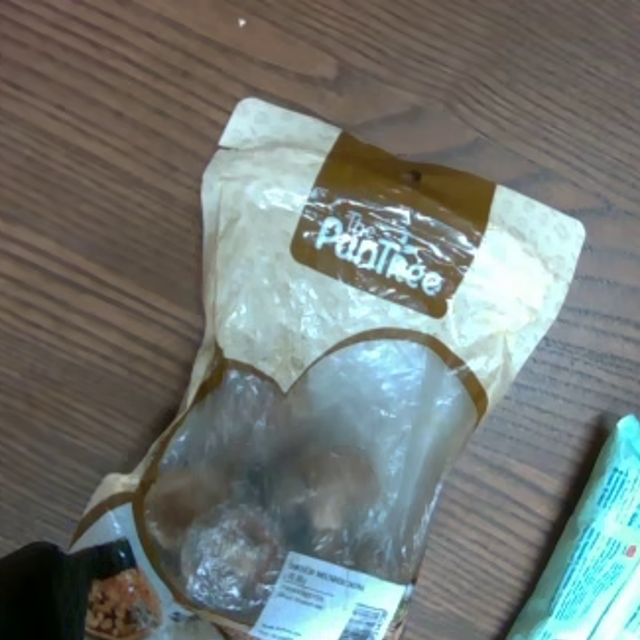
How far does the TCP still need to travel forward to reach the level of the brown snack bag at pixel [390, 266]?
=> 17.1 centimeters
